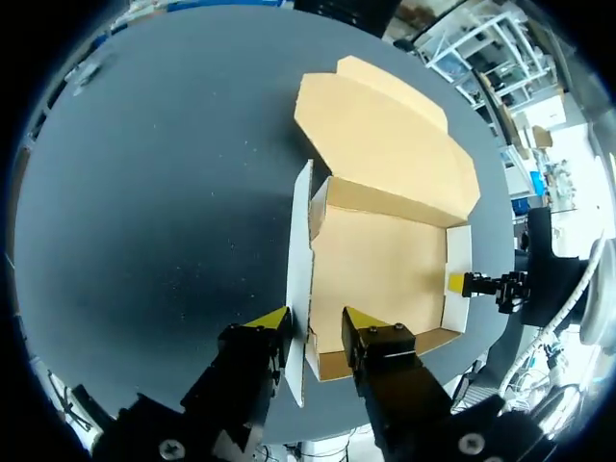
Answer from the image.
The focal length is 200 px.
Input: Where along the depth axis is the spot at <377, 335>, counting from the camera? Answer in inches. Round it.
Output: It's roughly 3 inches from the lens.
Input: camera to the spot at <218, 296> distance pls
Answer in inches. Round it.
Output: It's 6 inches away.
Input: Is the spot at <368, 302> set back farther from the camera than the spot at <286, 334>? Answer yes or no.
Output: yes
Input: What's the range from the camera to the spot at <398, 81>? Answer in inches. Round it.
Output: Roughly 7 inches.
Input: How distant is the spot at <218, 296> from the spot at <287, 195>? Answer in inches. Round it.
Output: They're about 4 inches apart.
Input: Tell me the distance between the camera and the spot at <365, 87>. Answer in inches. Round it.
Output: 7 inches, roughly.
